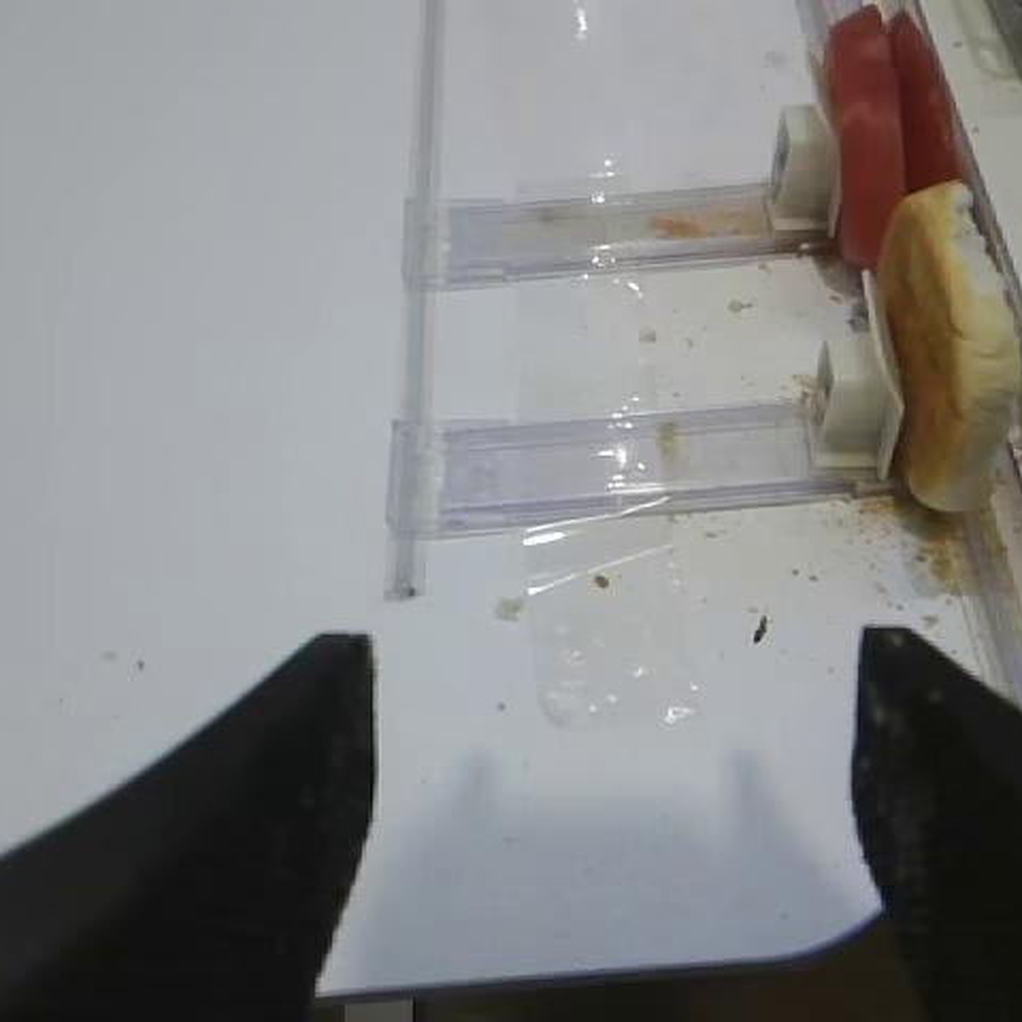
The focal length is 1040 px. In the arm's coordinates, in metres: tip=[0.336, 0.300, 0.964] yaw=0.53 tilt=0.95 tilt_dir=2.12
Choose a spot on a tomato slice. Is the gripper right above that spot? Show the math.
Tomato slice: pixel (863, 84)
Spot straight below the gripper: (626, 934)
Error right in the picture: about 0.078 m
Error up in the picture: about 0.229 m
Picture right, in the arm's axes = (cos(yaw), sin(yaw)) = (cos(0.53), sin(0.53)) = (0.863, 0.506)
Picture up, in the arm's axes = (-sin(yaw), cos(yaw)) = (-0.506, 0.863)
Move = error right * picture right + error up * picture up = 0.078 * (0.863, 0.506) + 0.229 * (-0.506, 0.863) = (-0.049, 0.237) m
Goal = tip + move = (0.336, 0.300) + (-0.049, 0.237) = (0.287, 0.537) m
Length of the move = sqrt((-0.049)^2 + 0.237^2) = 0.242 m
Lined up (within 0.02 m)? 0.242 >= 0.02, so no
